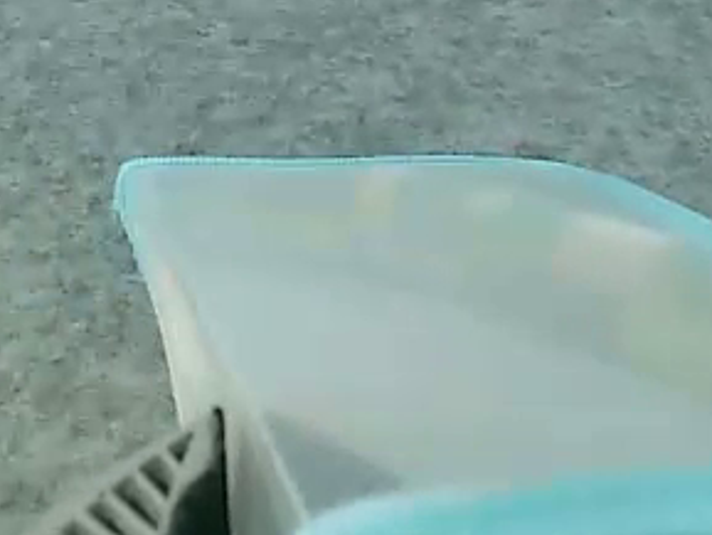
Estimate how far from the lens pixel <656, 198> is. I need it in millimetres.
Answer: approximately 307 mm
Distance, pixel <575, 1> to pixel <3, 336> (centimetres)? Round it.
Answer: approximately 22 cm
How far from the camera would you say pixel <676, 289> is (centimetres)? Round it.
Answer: approximately 25 cm
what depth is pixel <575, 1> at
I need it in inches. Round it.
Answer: approximately 15 in
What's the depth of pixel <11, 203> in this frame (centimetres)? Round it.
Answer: approximately 30 cm
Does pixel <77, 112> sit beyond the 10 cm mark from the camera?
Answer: yes
